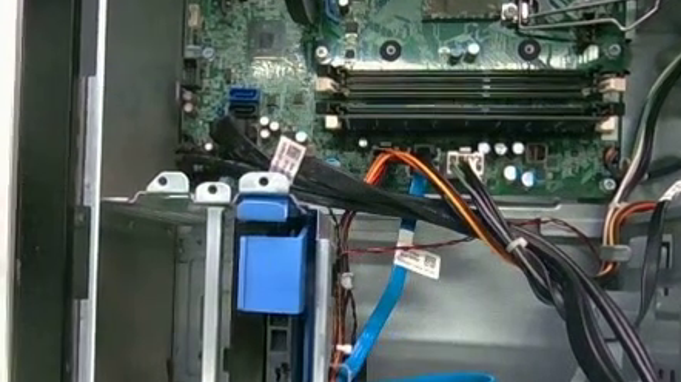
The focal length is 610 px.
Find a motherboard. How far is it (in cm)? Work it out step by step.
Pixel: (441, 23)
Endpoints: (187, 23), (627, 46)
Apparent size = √((627 − 187)² + (46 − 23)²) = 441 px
Physical size ≈ 24.5 cm
Depth = focal length × physical size / apparent size = 610 × 24.5 / 441 = 33.9 cm
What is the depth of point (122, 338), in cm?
28.7
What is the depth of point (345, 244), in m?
0.294
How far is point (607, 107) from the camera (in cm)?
31.2
